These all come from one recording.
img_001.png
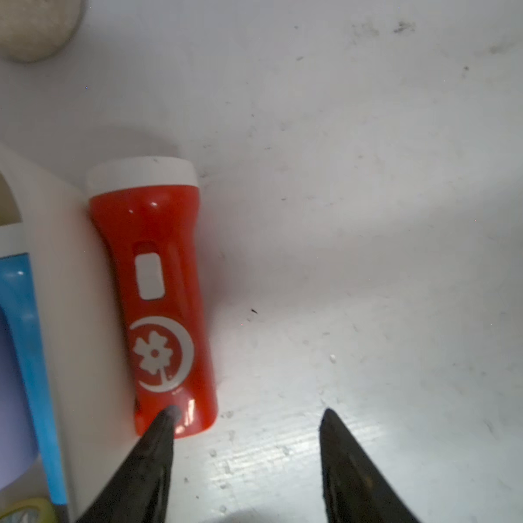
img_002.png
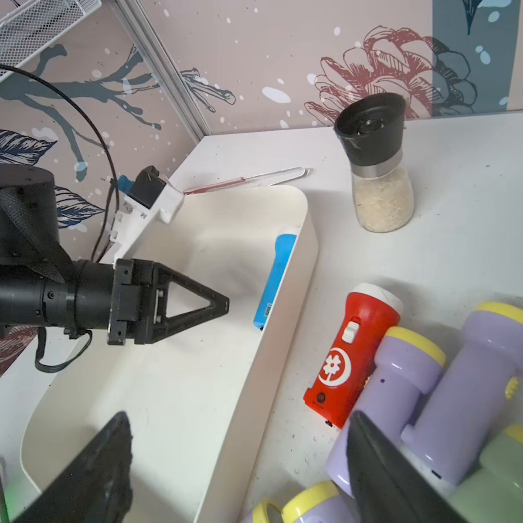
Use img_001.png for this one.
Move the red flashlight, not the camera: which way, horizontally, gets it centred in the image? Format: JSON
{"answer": "right"}
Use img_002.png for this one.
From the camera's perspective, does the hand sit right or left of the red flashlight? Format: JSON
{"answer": "left"}
